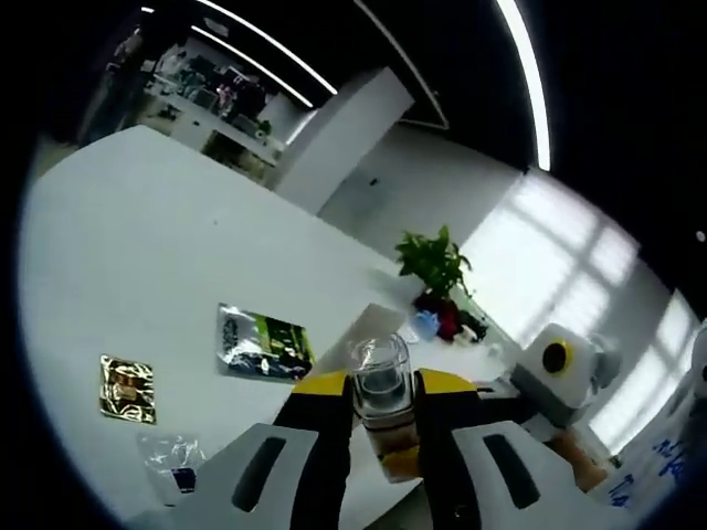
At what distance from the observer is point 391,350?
0.107m

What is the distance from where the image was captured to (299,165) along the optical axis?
2.362 metres

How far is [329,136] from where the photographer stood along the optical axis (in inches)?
90.02

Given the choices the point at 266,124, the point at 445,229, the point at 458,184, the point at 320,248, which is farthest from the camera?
the point at 266,124

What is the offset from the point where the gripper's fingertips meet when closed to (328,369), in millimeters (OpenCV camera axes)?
(-36, 29, 55)

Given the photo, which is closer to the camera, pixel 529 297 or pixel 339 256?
pixel 339 256

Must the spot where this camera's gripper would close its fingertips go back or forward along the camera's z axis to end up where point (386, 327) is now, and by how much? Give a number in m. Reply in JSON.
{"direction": "forward", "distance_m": 0.060}

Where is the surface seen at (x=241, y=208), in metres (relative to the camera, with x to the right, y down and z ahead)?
(-0.399, -0.191, 0.594)

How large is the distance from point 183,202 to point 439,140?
314.0 centimetres

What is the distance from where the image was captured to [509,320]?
1.933 meters

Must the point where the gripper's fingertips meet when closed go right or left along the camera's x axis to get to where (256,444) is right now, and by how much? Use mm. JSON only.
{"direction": "left", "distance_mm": 32}

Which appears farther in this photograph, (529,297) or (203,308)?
(529,297)

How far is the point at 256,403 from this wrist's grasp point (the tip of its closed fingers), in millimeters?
183

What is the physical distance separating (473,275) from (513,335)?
72.3 cm

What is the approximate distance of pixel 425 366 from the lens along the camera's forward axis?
0.614 metres

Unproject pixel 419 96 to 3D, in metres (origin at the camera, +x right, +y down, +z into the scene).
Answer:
(0.631, -2.572, 2.678)

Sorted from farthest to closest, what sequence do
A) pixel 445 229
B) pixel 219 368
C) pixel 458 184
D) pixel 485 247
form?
1. pixel 458 184
2. pixel 485 247
3. pixel 445 229
4. pixel 219 368

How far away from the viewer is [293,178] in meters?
2.435

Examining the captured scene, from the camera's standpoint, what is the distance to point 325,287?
59.4 centimetres

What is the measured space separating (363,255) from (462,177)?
1939 millimetres

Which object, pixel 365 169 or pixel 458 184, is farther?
pixel 365 169

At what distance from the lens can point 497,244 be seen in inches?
84.21

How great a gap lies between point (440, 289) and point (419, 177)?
2.178m

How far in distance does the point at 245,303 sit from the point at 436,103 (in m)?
2.818

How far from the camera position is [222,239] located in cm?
41.0

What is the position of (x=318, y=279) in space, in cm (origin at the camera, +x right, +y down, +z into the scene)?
(-15.0, 2.0, 60.3)

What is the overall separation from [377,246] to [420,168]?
3.849ft
